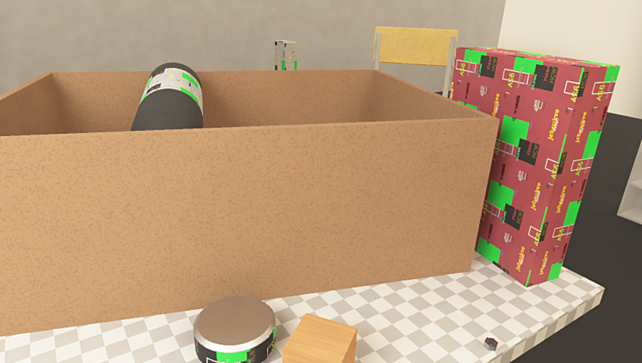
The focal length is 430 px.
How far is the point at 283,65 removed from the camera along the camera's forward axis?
2.284m

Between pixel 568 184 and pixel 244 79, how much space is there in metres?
0.562

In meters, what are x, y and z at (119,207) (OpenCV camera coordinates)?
(-0.208, 0.027, 0.443)

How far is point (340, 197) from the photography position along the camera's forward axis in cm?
50.6

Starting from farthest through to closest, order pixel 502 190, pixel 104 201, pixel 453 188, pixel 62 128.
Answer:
pixel 62 128 → pixel 502 190 → pixel 453 188 → pixel 104 201

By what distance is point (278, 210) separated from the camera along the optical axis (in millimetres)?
492

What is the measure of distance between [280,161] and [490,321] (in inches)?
12.30

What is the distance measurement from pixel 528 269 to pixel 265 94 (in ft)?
1.773

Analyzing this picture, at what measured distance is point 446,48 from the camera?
2.213 metres

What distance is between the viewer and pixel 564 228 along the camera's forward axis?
0.558m

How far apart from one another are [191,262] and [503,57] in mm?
466

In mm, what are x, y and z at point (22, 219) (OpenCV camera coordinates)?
(-294, 38, 423)

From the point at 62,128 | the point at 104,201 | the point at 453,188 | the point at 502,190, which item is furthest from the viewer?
the point at 62,128

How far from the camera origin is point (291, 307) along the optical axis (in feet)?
1.718

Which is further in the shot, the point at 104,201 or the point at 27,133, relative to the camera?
the point at 27,133

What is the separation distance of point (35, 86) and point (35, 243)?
324 mm

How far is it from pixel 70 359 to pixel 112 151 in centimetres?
21.8

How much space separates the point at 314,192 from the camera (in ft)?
1.623

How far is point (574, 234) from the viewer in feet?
6.567

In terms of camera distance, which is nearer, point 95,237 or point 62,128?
point 95,237

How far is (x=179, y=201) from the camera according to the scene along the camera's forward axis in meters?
0.457

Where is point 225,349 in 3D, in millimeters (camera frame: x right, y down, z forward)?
(-92, 162, 415)
